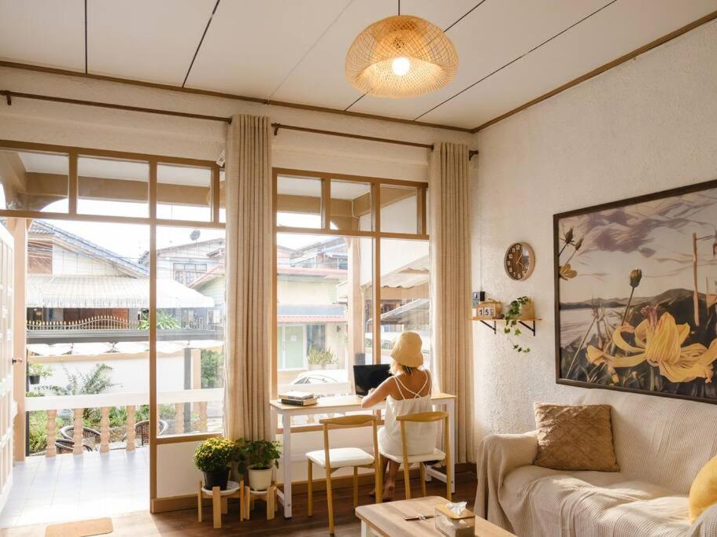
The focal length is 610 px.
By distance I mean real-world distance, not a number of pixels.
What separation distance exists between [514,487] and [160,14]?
3361 millimetres

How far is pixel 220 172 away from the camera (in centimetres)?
469

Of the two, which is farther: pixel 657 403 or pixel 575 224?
pixel 575 224

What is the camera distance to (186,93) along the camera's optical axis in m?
4.49

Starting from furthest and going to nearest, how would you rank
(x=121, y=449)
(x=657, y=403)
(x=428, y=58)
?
(x=121, y=449) > (x=657, y=403) > (x=428, y=58)

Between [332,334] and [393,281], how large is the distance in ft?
2.38

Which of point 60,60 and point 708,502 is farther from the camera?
point 60,60

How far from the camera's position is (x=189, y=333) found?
4.50 metres

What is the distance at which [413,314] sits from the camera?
5.37 m

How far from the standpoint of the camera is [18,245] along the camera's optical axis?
5.67m

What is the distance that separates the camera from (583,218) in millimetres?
4256

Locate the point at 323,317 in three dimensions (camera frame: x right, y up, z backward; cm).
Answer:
(-29, -40, -505)

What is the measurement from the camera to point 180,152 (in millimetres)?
4544

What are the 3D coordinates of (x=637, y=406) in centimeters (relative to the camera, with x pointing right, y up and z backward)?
(168, -83, -370)

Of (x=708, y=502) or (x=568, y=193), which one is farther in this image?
(x=568, y=193)

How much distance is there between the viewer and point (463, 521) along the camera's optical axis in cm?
273

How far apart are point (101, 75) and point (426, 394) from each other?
3181 millimetres

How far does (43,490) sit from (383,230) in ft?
11.4

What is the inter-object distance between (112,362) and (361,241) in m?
3.22

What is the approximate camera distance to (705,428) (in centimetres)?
325

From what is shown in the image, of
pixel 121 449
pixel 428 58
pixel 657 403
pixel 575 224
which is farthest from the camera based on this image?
pixel 121 449

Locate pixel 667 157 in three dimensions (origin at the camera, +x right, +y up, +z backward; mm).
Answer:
(1853, 665, -3685)

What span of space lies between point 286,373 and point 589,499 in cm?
249
